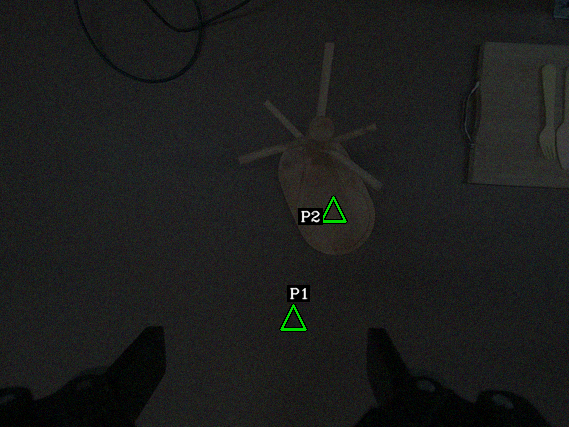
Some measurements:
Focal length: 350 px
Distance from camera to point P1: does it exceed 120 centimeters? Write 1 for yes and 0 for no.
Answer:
0
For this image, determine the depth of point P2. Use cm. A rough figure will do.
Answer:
61
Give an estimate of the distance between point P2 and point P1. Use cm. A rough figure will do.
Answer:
21
